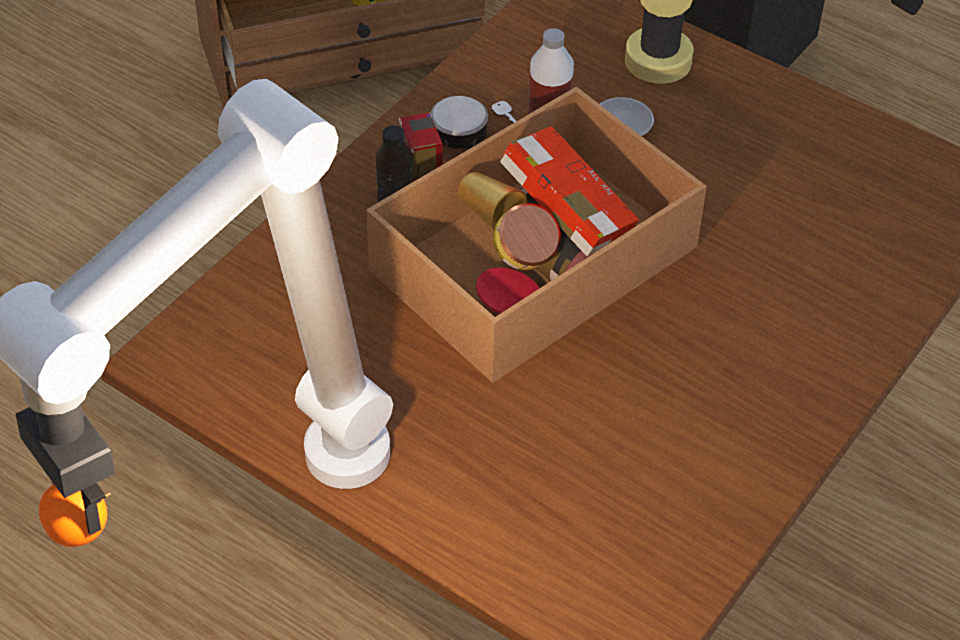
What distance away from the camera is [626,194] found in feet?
8.39

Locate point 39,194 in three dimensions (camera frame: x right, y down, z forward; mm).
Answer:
(-889, -253, 3597)

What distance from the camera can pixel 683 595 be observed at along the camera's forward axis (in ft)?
6.98

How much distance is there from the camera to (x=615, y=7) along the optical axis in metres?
2.84

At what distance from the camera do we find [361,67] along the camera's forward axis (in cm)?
363.0

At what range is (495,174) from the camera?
2.52 meters

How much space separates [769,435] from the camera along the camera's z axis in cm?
228.4

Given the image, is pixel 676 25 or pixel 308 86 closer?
pixel 676 25

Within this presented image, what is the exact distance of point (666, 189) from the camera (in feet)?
8.11

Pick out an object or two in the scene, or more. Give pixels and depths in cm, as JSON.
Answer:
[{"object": "coaster", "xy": [503, 288], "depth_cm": 238.9}, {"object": "box", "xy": [422, 143], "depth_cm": 249.7}]

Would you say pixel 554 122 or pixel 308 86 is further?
pixel 308 86

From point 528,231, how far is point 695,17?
4.657 ft

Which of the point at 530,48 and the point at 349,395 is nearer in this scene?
the point at 349,395

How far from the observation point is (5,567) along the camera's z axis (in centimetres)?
302.0

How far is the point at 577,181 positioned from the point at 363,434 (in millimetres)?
480

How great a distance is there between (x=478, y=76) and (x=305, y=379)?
29.69 inches

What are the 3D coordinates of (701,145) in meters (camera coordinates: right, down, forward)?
(0.327, -0.258, 2.632)

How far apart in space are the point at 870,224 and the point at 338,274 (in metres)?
0.92
